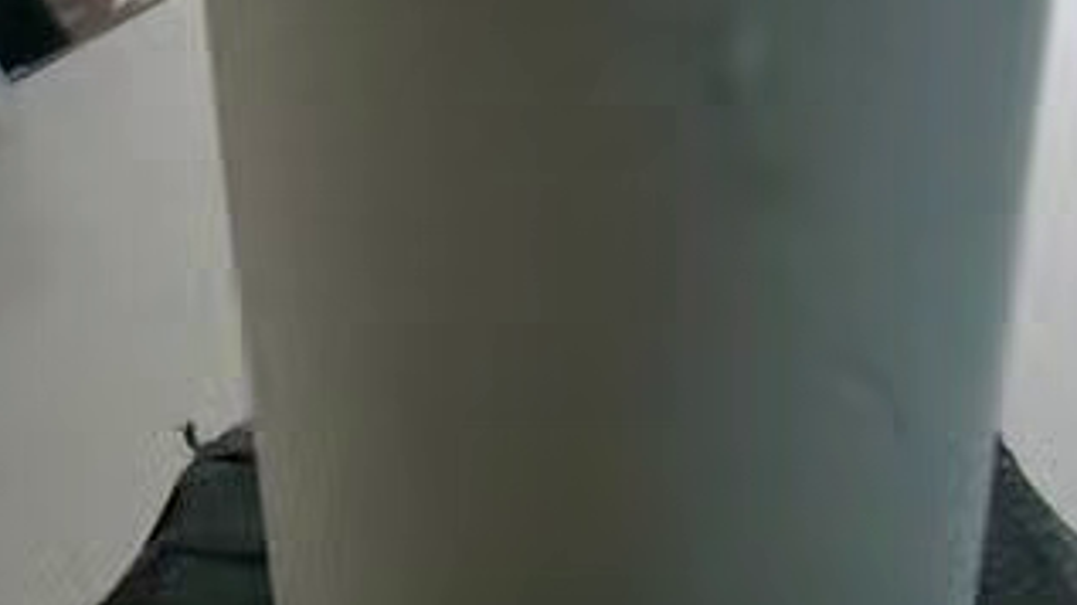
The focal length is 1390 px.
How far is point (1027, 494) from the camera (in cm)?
7.6
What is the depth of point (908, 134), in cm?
5.4
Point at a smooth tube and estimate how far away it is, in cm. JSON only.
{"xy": [626, 232], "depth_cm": 5.3}
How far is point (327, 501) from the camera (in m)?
0.058
